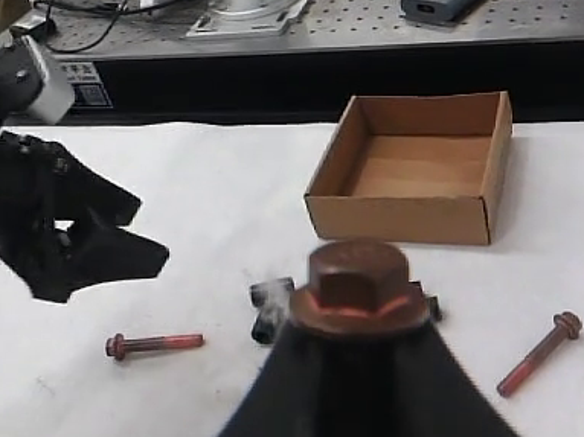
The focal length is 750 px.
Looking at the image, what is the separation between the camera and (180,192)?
0.738 meters

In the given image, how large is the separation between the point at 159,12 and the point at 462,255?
52.5 centimetres

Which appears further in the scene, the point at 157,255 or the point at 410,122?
the point at 410,122

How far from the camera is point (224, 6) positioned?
866 mm

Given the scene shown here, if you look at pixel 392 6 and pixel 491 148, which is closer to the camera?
pixel 491 148

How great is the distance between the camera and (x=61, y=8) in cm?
100.2

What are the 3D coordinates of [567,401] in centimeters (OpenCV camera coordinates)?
(17.7, 11.6, 49.2)

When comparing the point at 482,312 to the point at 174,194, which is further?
the point at 174,194

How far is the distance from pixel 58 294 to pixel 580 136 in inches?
18.44

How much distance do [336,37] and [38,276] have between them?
44.8 cm

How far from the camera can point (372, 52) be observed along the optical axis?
30.37 inches

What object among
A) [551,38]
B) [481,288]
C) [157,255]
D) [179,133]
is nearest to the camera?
[157,255]

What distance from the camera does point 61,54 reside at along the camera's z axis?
35.39 inches

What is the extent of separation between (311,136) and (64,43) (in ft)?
1.165

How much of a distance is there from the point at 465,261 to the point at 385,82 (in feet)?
0.875

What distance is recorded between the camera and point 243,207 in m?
0.704

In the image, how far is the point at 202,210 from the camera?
2.336 ft

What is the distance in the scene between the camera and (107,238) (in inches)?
18.27

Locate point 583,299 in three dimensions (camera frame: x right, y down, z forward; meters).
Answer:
(0.210, 0.058, 0.546)

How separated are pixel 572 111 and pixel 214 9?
42.4cm

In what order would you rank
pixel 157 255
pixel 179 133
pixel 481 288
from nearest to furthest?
pixel 157 255
pixel 481 288
pixel 179 133

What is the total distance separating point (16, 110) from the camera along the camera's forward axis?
433 mm

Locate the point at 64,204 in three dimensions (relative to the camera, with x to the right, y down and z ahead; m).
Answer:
(-0.134, -0.009, 0.461)
